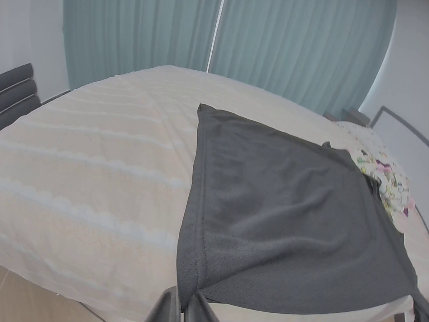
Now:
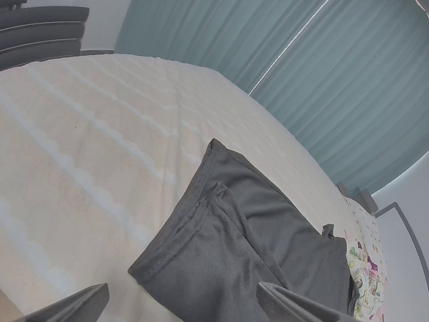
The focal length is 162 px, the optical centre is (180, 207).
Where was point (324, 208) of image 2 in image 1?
[317, 134]
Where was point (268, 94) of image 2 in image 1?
[223, 64]
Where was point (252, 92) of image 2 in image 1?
[208, 69]
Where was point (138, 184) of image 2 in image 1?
[158, 155]
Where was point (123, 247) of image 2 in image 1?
[168, 192]
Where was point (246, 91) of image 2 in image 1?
[203, 70]
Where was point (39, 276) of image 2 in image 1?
[114, 233]
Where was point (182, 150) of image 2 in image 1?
[177, 127]
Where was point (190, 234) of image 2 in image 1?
[212, 171]
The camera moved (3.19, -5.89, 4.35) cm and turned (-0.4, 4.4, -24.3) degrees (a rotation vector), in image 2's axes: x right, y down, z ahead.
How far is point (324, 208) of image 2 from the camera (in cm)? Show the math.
Match in image 1: (317, 134)
Lens distortion: too large to triangulate
Depth by eye ≈ 49.8 cm
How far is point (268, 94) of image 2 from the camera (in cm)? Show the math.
Match in image 1: (223, 64)
Lens distortion: too large to triangulate
Depth by eye ≈ 114.2 cm
